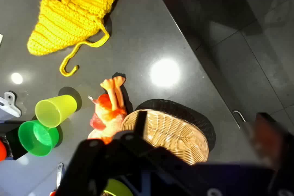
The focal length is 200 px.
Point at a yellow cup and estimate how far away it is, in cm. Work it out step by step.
Position in the image: (60, 108)
Endpoints: (53, 97), (59, 124)
Size in pixels = sqrt((59 - 53)^2 + (124 - 97)^2) = 28 px
Actual size: about 7.3 cm
Distance from the camera = focal length * actual size / size in pixels = 200 * 7.3 / 28 = 52.1 cm
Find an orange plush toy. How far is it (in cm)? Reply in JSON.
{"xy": [109, 115], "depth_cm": 48.5}
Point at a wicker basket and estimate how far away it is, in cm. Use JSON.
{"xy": [176, 135], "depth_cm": 52.9}
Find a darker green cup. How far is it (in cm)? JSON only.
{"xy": [38, 137], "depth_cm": 63.4}
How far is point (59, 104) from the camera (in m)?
0.51
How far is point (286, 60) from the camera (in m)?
1.31
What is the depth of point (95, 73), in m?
0.53
